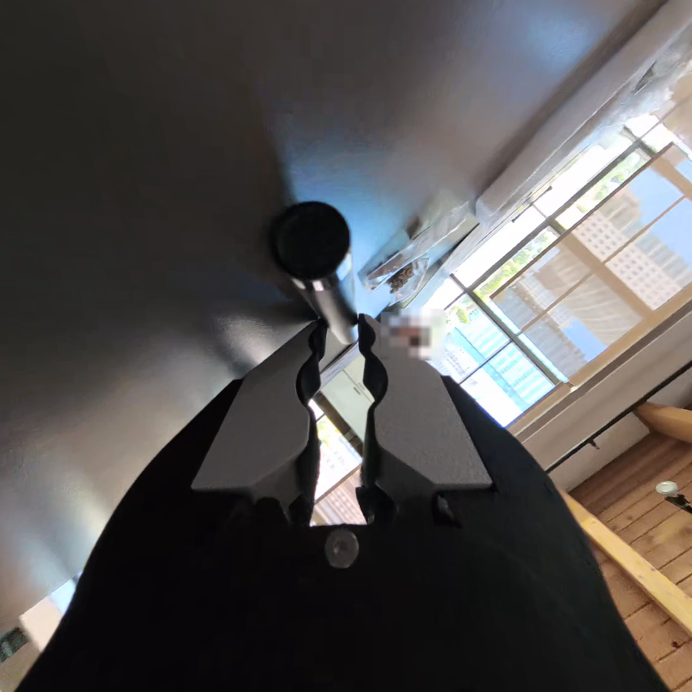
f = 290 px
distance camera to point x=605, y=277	3.3m.
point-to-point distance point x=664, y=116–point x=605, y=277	1.8m.
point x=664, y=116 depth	3.1m.
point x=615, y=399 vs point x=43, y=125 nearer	Point x=43, y=125.
